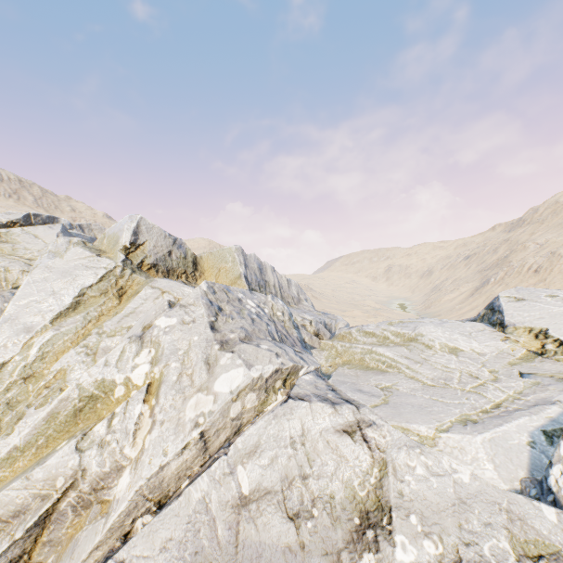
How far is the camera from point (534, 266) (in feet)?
205

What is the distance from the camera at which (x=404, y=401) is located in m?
8.90

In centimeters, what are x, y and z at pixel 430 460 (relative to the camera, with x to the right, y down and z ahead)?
(238, 286, 480)

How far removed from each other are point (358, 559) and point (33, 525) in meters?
6.50

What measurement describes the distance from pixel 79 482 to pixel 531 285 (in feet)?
240

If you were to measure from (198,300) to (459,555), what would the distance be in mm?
8022

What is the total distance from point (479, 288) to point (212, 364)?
269 feet

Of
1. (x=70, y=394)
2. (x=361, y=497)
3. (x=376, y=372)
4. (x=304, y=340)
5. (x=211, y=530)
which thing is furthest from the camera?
(x=304, y=340)

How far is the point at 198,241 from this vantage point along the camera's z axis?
7537cm

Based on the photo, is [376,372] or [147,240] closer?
[376,372]

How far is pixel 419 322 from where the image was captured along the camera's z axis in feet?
48.6

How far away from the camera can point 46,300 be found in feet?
45.3

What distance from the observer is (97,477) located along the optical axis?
6.30 m

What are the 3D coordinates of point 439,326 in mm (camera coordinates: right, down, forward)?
(6867, 2006, 13072)

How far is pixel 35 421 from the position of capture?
292 inches

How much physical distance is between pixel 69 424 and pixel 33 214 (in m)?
25.3

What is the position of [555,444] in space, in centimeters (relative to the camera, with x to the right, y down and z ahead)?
(605, 362, 669)

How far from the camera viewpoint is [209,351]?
25.4ft

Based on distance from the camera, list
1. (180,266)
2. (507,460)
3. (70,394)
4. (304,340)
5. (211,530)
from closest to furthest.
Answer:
(211,530)
(507,460)
(70,394)
(304,340)
(180,266)

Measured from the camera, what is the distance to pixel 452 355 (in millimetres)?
10837

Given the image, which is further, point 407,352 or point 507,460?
point 407,352

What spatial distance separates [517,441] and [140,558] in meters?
7.84

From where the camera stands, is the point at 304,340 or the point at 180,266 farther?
the point at 180,266
